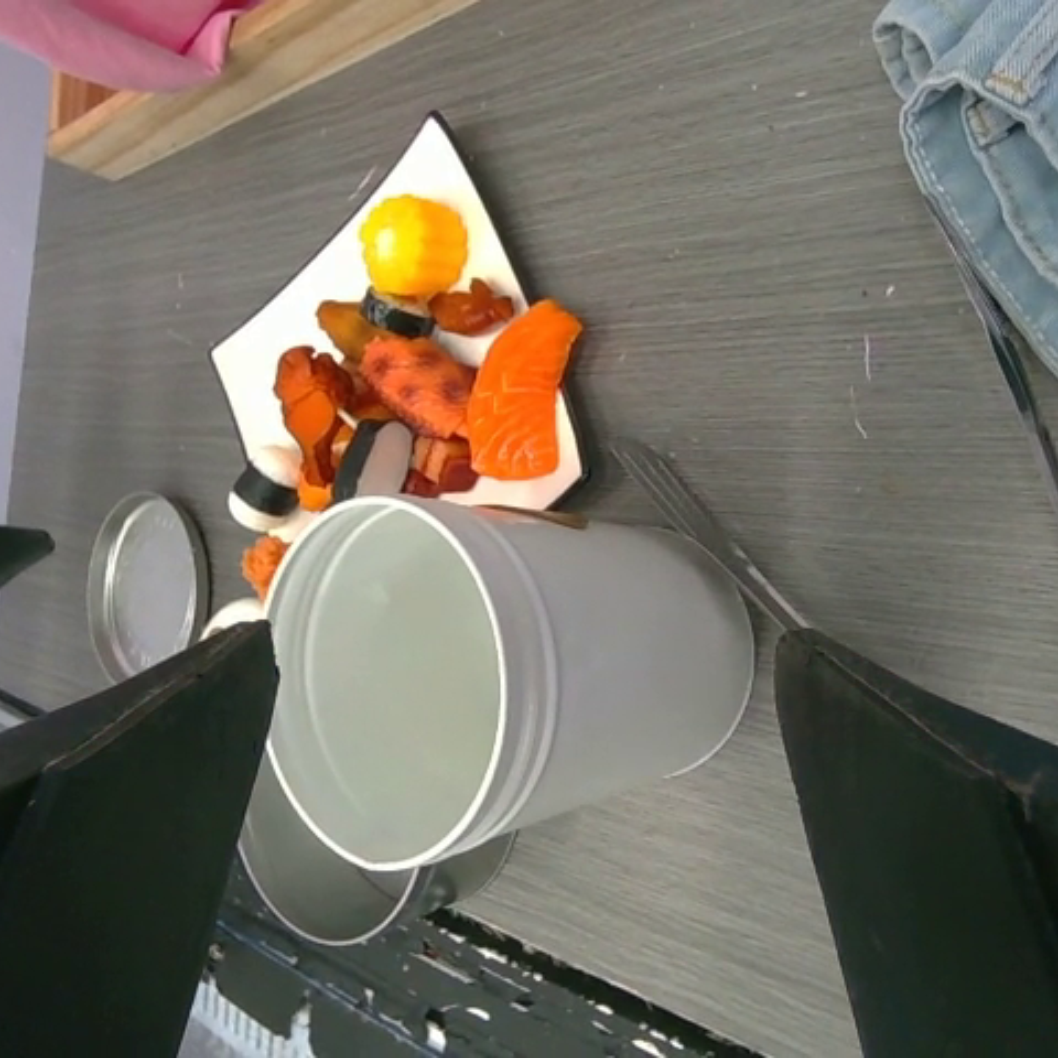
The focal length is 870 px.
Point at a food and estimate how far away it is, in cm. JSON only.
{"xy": [514, 446], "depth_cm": 37.8}
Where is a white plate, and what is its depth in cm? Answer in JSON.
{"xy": [430, 170], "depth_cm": 42.8}
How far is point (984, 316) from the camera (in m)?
0.27
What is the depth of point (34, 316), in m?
0.74
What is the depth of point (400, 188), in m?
0.44
